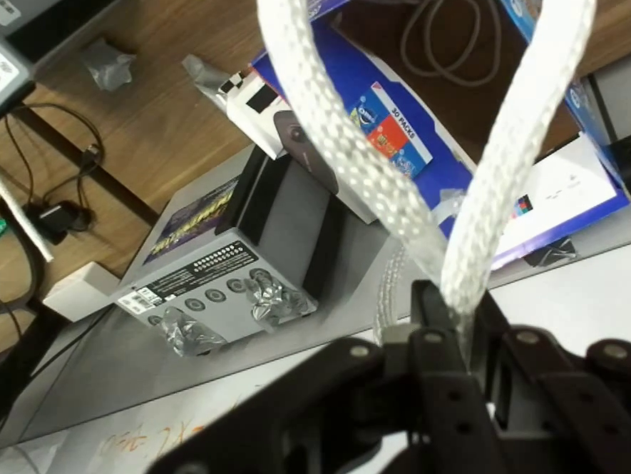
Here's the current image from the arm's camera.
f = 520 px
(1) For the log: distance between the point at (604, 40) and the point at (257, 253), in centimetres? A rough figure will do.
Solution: My estimate is 42 cm.
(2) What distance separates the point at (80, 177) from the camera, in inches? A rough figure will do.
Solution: It's about 32 in away.
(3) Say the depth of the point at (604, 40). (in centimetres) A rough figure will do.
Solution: The point at (604, 40) sits about 52 cm away.
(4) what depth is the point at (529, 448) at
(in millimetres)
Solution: That's 89 mm.
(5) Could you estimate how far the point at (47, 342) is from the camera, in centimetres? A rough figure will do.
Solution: I'd estimate 104 cm.
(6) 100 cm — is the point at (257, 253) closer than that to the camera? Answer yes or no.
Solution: yes
